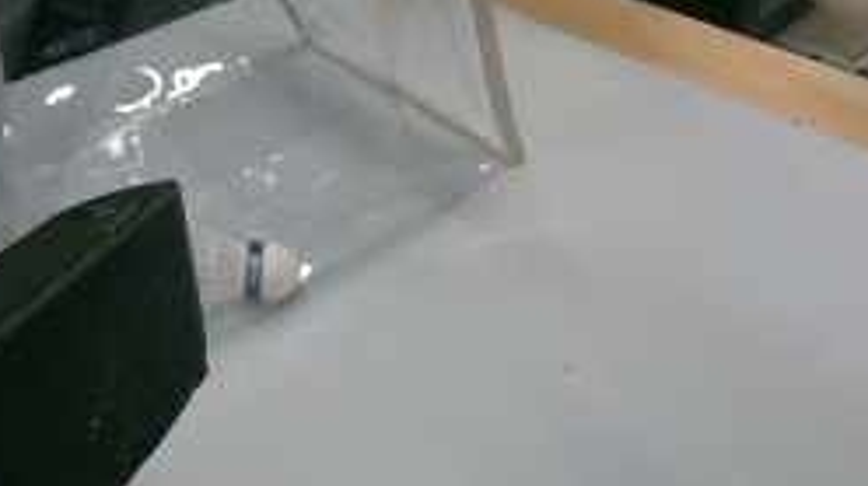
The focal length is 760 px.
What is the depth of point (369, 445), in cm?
27.6
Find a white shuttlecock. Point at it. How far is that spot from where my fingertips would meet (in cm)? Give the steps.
Where the fingertips would meet: pixel (580, 264), depth ≈ 11.2 cm
White shuttlecock: pixel (250, 270), depth ≈ 32.4 cm
Forward = object depth − fingertip depth = 32.4 − 11.2 = 21.2 cm
Right of the fingertips ≈ -12.4 cm
Down from the fingertips ≈ 1.5 cm
Distance = √(forward² + right² + down²) = √(21.2² + (-12.4)² + 1.5²) = 24.6 cm
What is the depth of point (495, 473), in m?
0.266
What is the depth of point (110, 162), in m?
0.420
